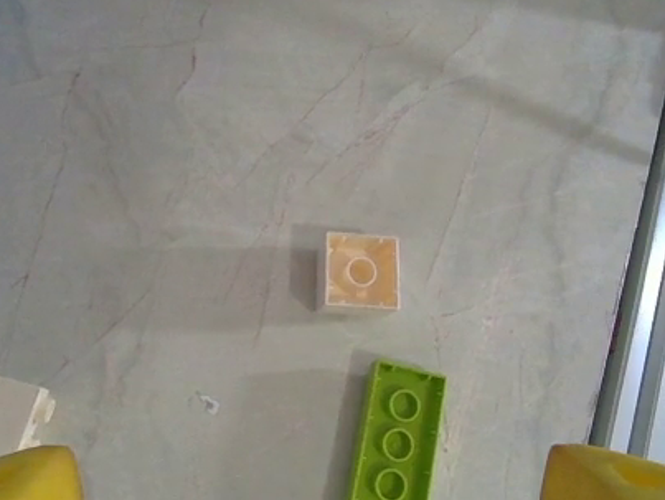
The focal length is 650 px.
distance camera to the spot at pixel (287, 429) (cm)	26.9
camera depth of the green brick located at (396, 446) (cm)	26.8
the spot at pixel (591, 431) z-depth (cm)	29.9
